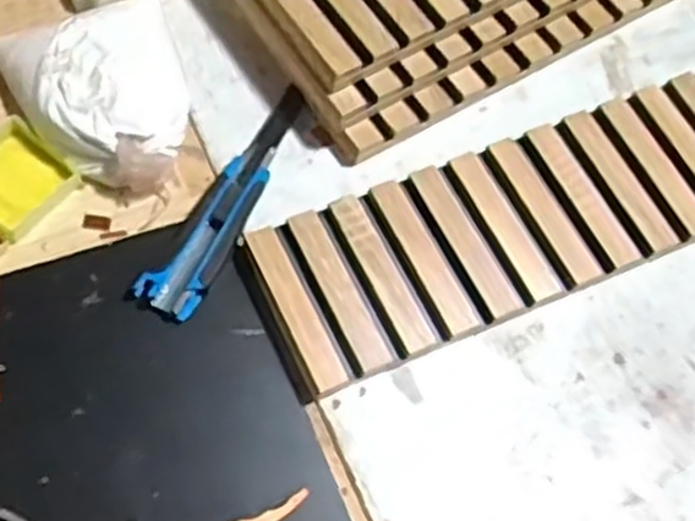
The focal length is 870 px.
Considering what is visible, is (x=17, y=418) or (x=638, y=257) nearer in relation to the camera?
(x=17, y=418)

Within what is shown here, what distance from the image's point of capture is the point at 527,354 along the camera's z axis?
1.919 ft

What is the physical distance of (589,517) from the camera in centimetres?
55.2

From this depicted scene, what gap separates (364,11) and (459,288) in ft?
0.643

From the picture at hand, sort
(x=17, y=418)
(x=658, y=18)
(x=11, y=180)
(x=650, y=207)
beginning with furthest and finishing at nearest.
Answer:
(x=658, y=18) → (x=650, y=207) → (x=11, y=180) → (x=17, y=418)

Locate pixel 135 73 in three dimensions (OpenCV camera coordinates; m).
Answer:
(-0.143, -0.127, 0.572)

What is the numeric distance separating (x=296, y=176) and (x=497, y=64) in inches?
6.85

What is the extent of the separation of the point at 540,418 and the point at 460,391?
0.165ft

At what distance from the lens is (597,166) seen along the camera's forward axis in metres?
0.632

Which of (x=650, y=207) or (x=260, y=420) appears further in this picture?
(x=650, y=207)

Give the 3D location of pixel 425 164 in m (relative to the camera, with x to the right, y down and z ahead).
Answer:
(0.052, -0.066, 0.614)

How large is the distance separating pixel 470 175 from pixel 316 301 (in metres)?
0.142

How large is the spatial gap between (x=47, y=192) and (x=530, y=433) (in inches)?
13.71

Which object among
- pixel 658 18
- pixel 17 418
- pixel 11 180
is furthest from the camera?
pixel 658 18

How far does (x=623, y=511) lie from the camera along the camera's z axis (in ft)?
1.833

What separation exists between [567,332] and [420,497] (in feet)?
0.486

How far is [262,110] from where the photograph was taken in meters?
0.620

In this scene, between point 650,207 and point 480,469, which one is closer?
point 480,469

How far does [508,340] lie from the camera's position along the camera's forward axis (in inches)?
23.27

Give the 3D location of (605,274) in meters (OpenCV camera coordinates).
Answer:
(0.165, 0.008, 0.604)

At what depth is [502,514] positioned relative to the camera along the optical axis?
1.785ft

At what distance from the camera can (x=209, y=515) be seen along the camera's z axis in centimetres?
50.1

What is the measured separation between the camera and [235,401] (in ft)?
1.762
